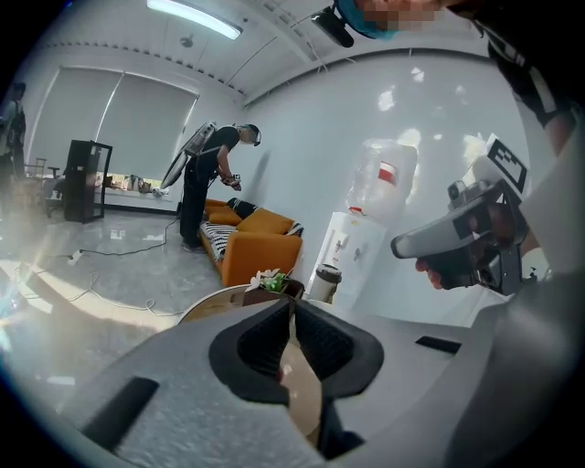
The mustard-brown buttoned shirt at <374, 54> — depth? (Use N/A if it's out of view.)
N/A
Where in the image can you see a standing person? (Use N/A if it's out of view.)
<201, 187>
